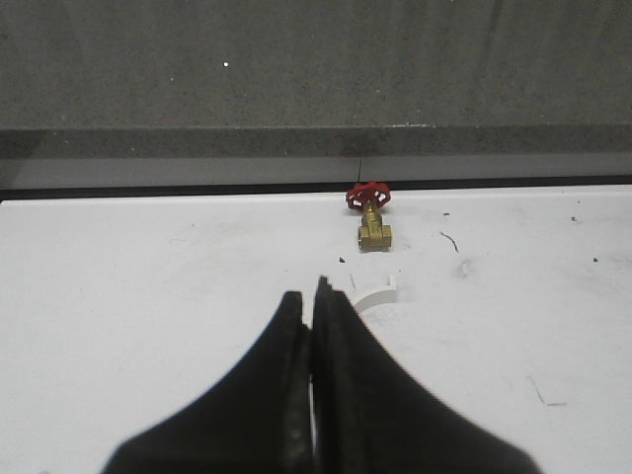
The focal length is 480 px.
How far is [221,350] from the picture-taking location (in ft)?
1.400

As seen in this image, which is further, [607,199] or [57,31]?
[57,31]

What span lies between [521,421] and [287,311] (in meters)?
0.351

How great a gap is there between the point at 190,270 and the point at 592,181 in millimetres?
504

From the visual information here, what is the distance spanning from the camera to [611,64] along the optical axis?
657mm

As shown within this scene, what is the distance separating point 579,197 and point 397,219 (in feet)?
0.756

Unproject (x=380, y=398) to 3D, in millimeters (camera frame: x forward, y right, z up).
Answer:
(74, 10, -28)

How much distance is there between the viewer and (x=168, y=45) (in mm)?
665

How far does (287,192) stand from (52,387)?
31.2 cm

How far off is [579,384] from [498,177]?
0.272m

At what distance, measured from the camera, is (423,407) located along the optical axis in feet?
0.238

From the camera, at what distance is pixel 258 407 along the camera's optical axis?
7.0 centimetres

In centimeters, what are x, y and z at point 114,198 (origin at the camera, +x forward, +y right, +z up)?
(57.1, -23.8, 1.9)

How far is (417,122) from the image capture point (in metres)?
0.536

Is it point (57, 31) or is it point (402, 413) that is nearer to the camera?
point (402, 413)

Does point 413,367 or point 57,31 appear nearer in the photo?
point 413,367

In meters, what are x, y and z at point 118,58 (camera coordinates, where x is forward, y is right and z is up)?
(0.633, -0.257, 0.203)

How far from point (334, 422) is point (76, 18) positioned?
814mm

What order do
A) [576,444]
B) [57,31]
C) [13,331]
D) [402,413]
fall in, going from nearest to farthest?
[402,413], [576,444], [13,331], [57,31]

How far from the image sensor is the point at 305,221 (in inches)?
21.65

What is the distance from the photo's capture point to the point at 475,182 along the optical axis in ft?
1.991

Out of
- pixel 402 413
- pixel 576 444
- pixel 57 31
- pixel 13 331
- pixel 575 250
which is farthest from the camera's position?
pixel 57 31

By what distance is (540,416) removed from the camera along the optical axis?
0.391m
